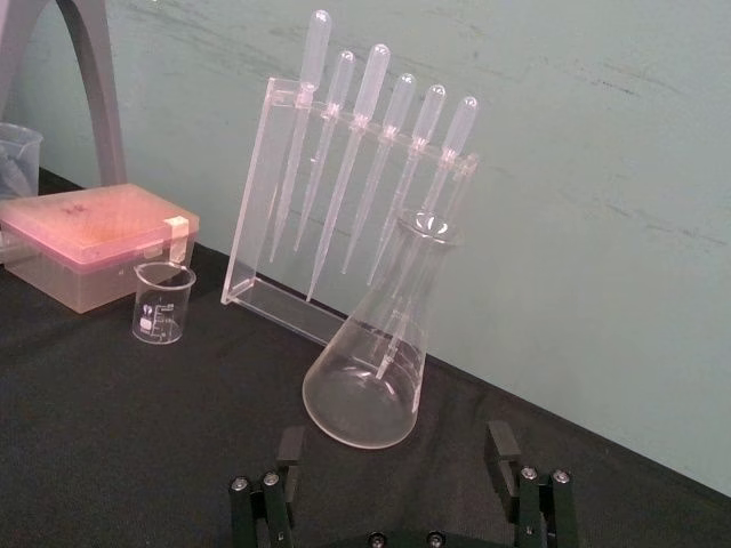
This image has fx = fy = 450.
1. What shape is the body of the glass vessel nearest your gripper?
A cone with a narrow neck
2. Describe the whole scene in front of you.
Laboratory items stand on a black surface against a pale grey-green wall. A clear rack holds a row of plastic droppers, with a glass flask in front of it and a small beaker and a plastic box to the left. Your dark gripper fingers show at the bottom of the view.
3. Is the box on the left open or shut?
The box is shut.
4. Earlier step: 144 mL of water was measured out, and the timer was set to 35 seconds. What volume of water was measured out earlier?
144 mL
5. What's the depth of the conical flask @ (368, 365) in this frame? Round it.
30 cm.
